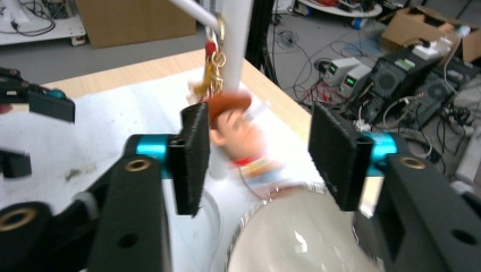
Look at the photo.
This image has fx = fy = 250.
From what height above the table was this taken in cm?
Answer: 25.9
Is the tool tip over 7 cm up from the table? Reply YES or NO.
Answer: YES
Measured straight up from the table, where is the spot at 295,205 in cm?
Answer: 7.8
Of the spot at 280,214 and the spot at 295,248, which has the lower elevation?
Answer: spot at 295,248
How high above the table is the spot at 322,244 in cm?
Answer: 5.2
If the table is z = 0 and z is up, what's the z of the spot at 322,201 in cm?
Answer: 9.4
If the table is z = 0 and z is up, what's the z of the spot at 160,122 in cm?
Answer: 0.0
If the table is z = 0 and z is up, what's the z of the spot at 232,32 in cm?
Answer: 18.8
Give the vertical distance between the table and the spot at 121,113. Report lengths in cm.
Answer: 0.0
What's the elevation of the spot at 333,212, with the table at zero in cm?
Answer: 8.9
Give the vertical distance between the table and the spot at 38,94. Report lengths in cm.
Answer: 10.3
